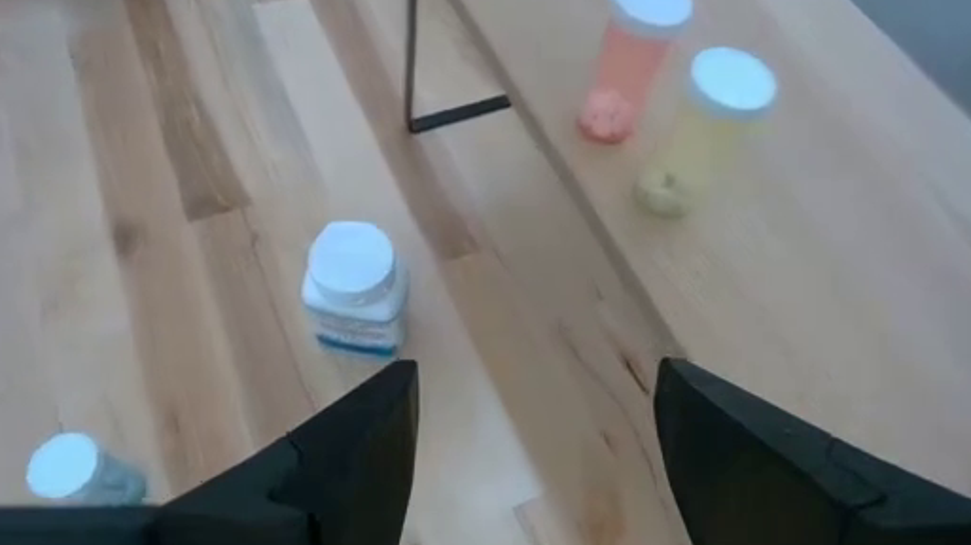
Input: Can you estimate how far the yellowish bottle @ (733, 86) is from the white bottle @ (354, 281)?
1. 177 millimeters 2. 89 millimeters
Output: 1
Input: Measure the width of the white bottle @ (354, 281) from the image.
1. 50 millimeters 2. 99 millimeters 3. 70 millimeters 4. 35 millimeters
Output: 1
